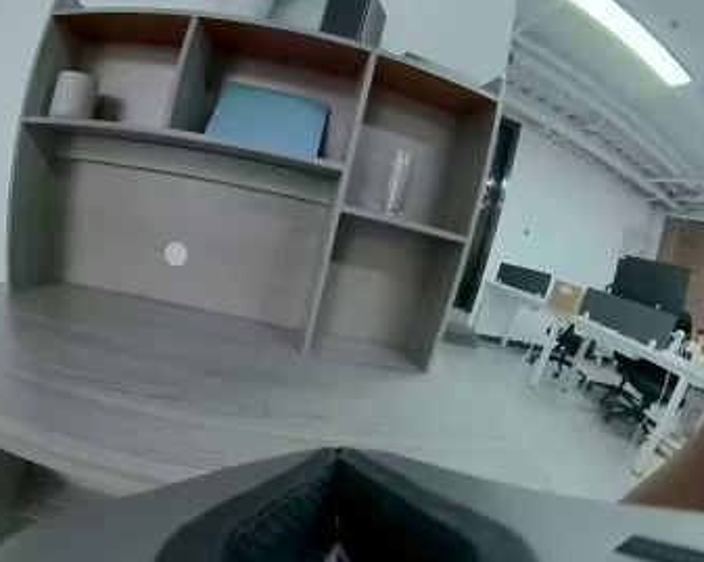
estimated 3D distance, the spot at [51, 387] to the spot at [525, 379] (mm):
3411
the spot at [473, 107] to the spot at [51, 387] depth separation (mm):
319
distance from camera to the spot at [356, 111] (mm):
497
camera proximity the spot at [44, 264] vs the spot at [525, 379]:
spot at [44, 264]
the spot at [446, 159] camera range (mm):
669
the spot at [458, 209] z distance from camera (mm):
621
